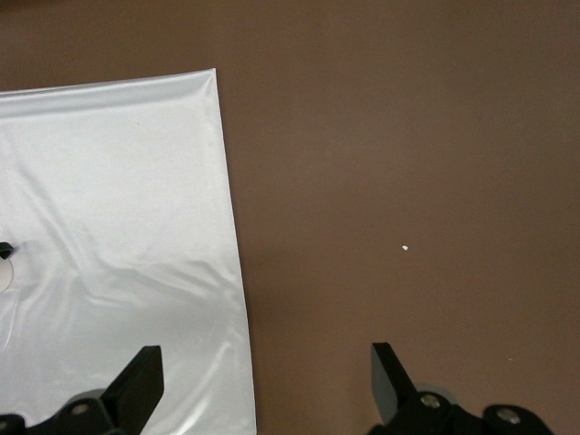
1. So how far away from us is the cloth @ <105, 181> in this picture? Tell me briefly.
25.1 in.
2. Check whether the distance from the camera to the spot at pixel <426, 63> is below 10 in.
nope
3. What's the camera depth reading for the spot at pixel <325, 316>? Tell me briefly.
25.7 in, roughly.
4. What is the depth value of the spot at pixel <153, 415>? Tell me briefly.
I'd say 26.1 in.
